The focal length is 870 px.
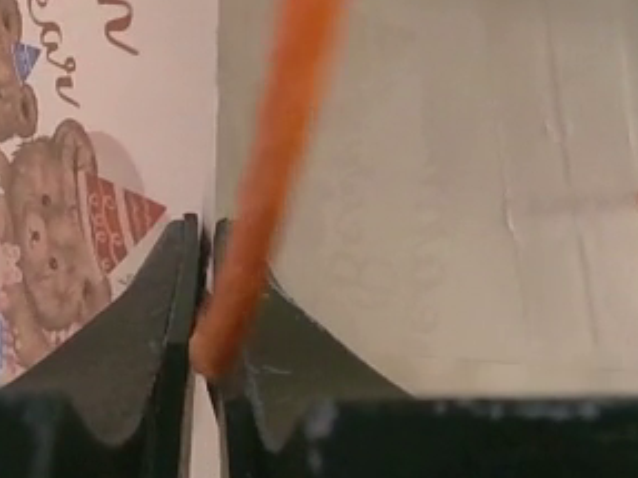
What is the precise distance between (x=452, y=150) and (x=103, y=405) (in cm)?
33.4

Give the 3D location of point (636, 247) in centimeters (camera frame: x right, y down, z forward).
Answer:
(13.8, 0.3, 40.3)

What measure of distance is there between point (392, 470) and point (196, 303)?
0.300 ft

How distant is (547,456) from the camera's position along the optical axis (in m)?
0.035

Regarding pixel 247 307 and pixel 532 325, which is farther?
pixel 532 325

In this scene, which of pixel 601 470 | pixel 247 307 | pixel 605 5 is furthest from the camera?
pixel 605 5

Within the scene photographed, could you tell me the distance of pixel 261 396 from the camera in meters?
0.077

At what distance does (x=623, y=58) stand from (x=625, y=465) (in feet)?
1.310

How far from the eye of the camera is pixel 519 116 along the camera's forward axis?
40.0 cm

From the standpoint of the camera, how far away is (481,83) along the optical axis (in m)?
0.396

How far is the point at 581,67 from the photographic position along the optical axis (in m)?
0.406

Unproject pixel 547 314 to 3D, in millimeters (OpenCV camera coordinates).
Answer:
(101, 32, 408)

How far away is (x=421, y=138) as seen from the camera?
1.283ft

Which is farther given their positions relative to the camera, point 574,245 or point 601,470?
point 574,245

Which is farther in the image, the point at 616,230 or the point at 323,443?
the point at 616,230

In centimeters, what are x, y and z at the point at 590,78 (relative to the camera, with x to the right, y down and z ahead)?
(12.3, -7.4, 40.6)

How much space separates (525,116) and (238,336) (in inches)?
12.90

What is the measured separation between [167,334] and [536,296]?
1.087 ft

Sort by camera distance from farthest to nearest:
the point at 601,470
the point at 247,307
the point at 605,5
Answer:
the point at 605,5
the point at 247,307
the point at 601,470

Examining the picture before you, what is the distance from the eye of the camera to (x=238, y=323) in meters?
0.099

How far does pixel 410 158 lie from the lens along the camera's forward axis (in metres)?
0.391

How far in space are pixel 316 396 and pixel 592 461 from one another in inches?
1.78

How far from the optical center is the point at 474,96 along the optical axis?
39.5 centimetres
